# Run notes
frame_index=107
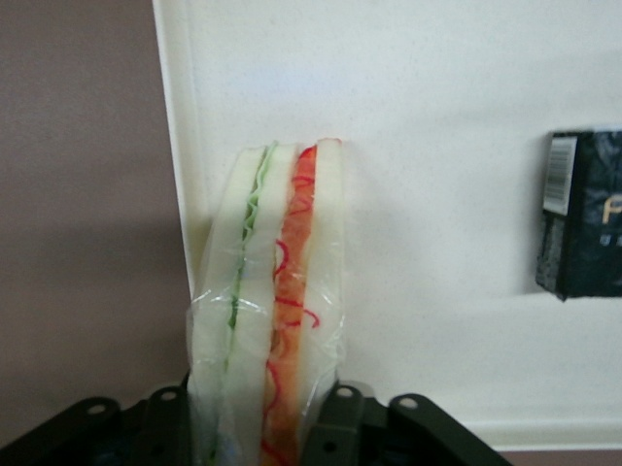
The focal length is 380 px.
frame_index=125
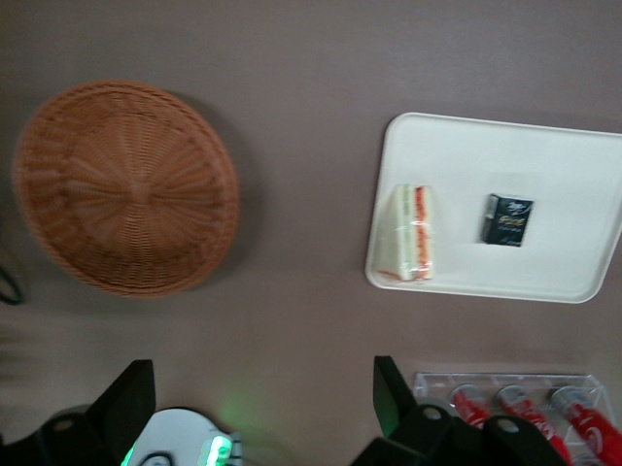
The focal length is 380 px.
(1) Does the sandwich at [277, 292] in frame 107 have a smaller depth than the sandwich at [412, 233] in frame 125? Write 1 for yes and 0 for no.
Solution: 1
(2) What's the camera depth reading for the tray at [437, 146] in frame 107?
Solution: 17.8 cm
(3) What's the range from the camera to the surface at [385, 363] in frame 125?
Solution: 14.6 cm
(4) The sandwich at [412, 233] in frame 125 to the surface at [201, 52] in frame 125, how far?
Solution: 37.6 cm
